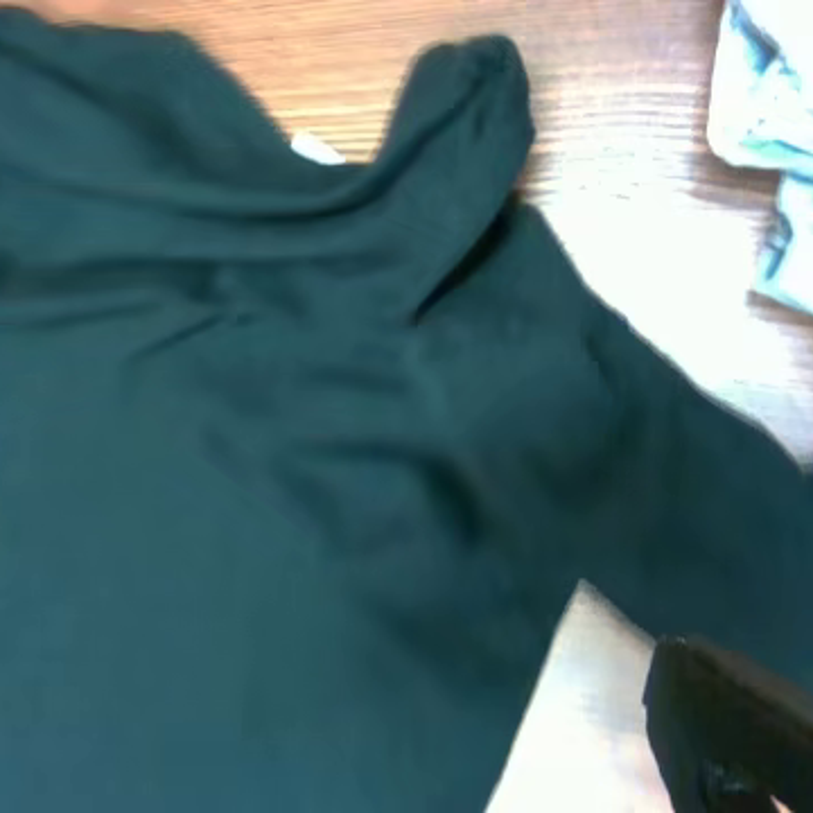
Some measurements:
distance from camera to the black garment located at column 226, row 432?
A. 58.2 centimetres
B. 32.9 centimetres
B.
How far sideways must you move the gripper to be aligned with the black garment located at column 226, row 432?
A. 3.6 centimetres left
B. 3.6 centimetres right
A.
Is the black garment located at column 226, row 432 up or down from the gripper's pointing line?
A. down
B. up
A.
